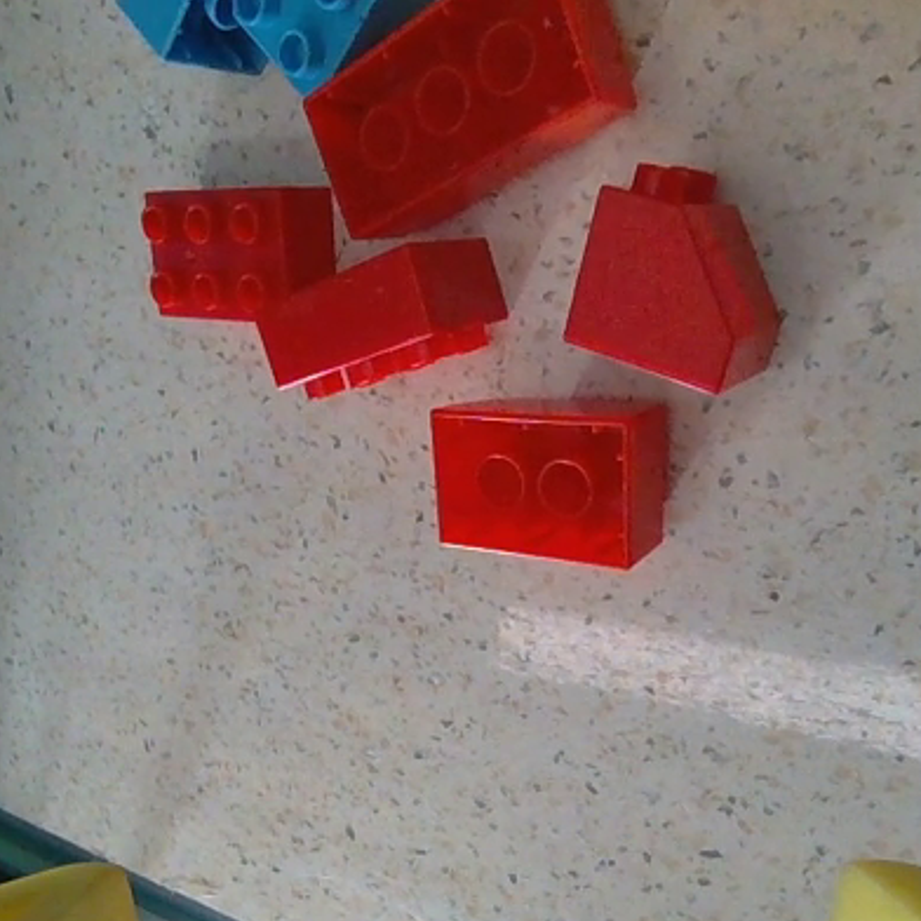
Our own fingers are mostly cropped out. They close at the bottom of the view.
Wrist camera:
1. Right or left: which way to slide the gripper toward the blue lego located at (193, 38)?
The blue lego located at (193, 38)? left.
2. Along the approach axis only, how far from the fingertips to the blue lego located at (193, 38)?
17.2cm more.
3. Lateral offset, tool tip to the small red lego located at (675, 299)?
Should be 3.5cm right.
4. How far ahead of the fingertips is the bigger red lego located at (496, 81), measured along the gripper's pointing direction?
12.9cm.
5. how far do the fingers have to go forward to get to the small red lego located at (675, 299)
The small red lego located at (675, 299) is 9.6cm ahead.
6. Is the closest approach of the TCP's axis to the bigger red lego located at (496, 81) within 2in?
no
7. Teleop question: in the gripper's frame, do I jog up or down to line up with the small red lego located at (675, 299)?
In the gripper's frame, the vertical direction toward the small red lego located at (675, 299) is up.
